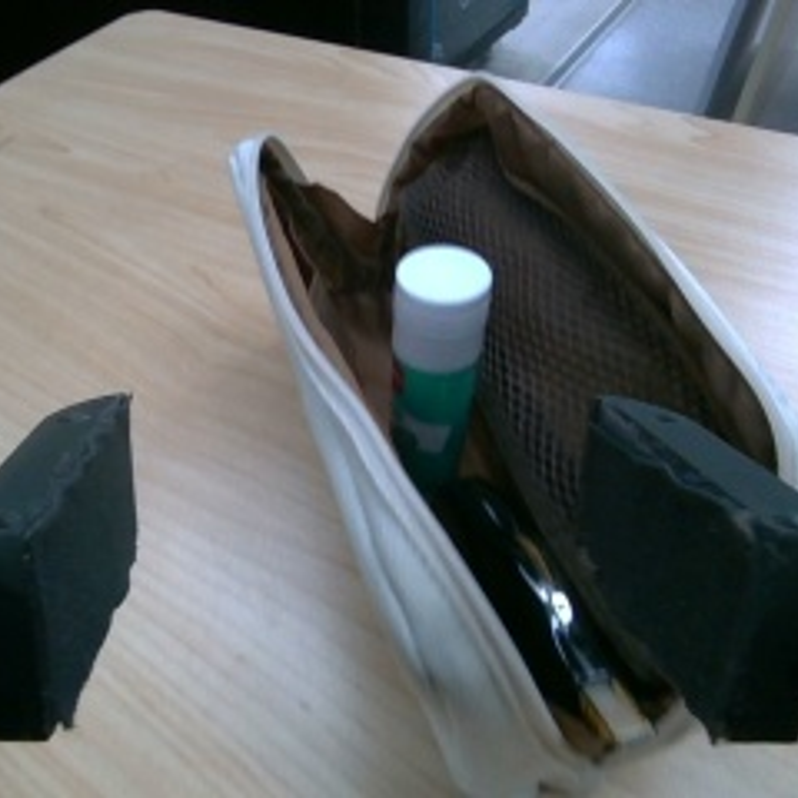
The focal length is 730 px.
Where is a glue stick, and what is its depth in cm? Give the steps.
Pixel: (443, 274)
Edges: (394, 369), (477, 369)
Size in pixels = 477 − 394 = 83 px
True size ≈ 2.3 cm
Depth = focal length × true size ÷ size in pixels = 730 × 2.3 ÷ 83 = 20.2 cm
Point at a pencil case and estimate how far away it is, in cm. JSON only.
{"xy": [610, 324], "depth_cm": 19.8}
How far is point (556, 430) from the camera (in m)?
0.200
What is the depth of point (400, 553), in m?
0.137
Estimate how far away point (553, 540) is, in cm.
19.1
